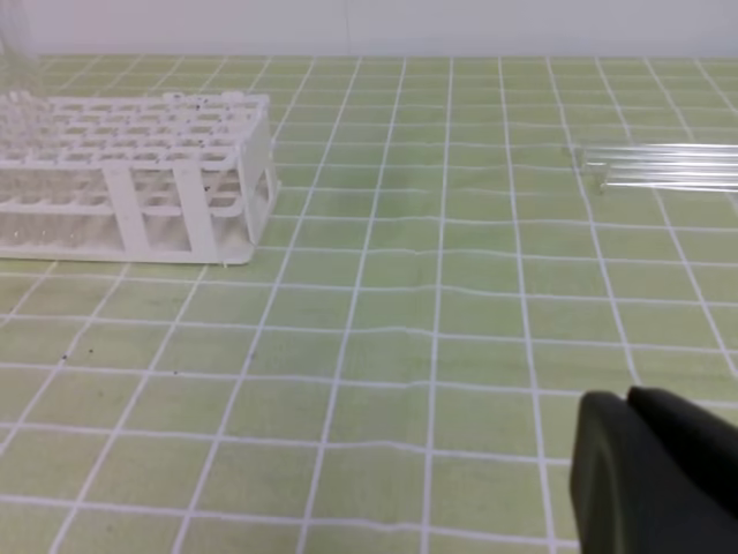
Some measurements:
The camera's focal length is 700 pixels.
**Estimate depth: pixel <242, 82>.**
About 69.4 centimeters from the camera.

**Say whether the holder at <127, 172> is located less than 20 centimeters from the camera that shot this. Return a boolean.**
false

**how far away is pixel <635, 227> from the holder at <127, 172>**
My estimate is 31.2 centimeters.

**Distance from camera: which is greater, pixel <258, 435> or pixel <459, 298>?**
Pixel <459, 298> is further away.

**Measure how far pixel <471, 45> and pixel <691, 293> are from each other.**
~44.3 centimeters

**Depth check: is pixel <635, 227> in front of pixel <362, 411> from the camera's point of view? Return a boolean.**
false

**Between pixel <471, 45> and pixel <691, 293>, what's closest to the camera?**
Pixel <691, 293> is nearer.

